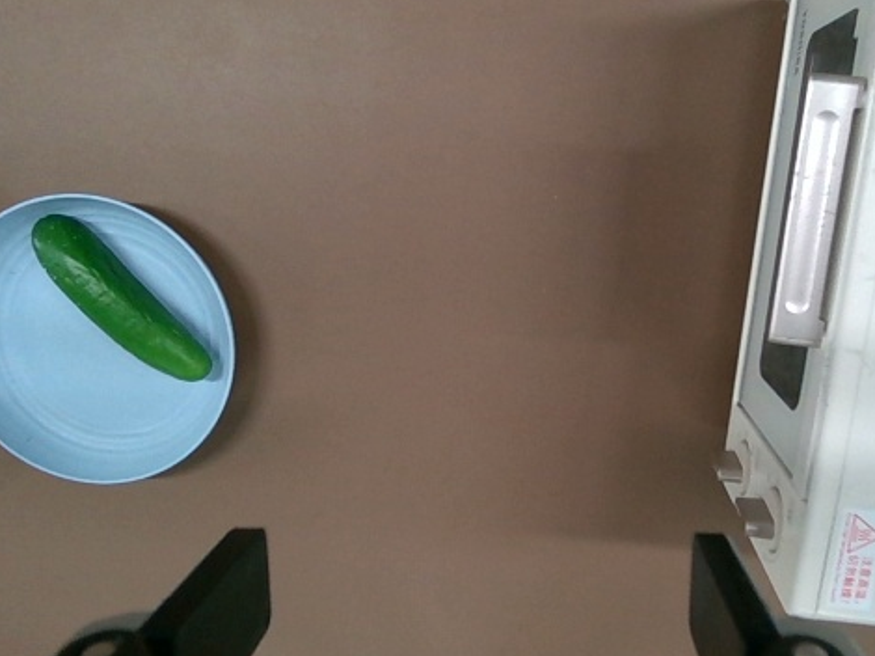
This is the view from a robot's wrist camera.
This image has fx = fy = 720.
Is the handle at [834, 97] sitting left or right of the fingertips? right
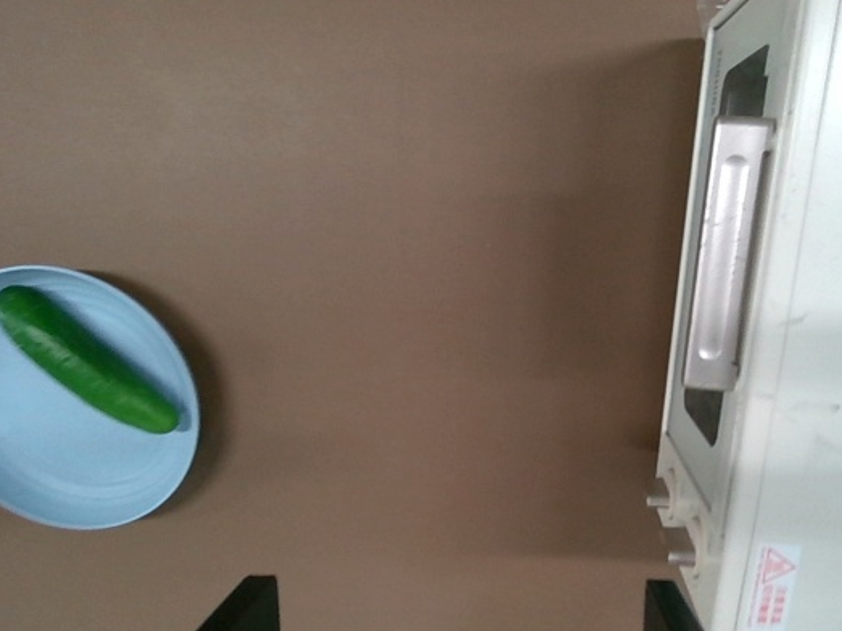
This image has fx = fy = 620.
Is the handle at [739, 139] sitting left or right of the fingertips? right
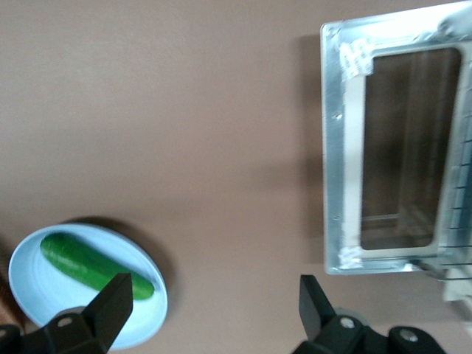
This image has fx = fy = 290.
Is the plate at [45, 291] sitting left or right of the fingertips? left
